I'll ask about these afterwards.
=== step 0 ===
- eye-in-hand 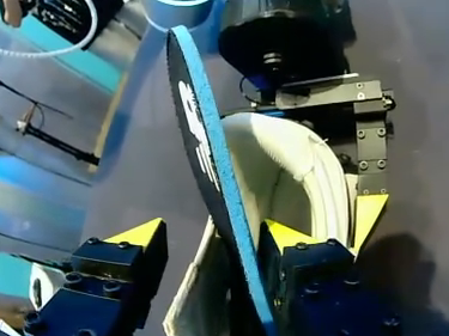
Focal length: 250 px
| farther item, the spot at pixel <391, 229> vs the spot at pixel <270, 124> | spot at pixel <391, 229> |
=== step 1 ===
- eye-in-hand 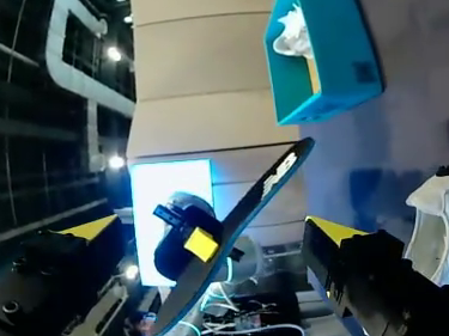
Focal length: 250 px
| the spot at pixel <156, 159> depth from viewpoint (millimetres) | 1999 |
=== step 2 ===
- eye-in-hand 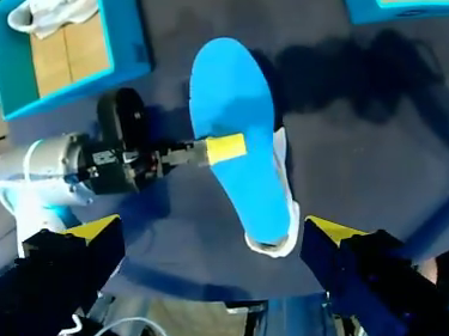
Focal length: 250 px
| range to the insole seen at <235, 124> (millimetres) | 257 |
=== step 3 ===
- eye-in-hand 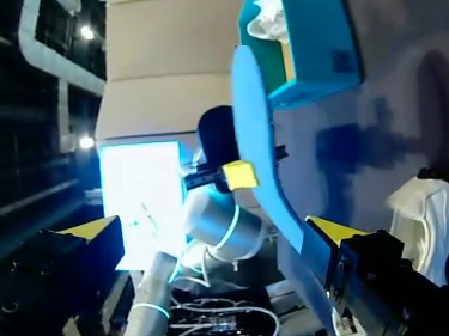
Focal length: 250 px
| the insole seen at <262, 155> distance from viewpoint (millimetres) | 203 |
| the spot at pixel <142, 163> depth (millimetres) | 1856 |
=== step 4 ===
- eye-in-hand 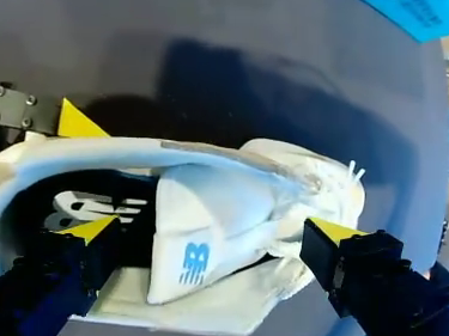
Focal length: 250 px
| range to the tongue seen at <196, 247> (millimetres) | 99 |
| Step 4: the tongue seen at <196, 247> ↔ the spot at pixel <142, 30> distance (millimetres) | 158 |
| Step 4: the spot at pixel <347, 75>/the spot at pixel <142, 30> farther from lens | spot at pixel <347, 75> |
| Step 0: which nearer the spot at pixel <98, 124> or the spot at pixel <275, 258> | spot at pixel <275, 258> |
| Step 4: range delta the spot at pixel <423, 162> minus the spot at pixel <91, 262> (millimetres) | 337 |
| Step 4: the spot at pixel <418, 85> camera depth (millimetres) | 387 |
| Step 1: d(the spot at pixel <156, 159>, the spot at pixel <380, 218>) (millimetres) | 1782 |
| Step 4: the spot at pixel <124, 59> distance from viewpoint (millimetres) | 160 |
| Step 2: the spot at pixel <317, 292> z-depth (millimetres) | 607 |
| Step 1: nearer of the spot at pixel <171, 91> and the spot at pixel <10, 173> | spot at pixel <171, 91> |
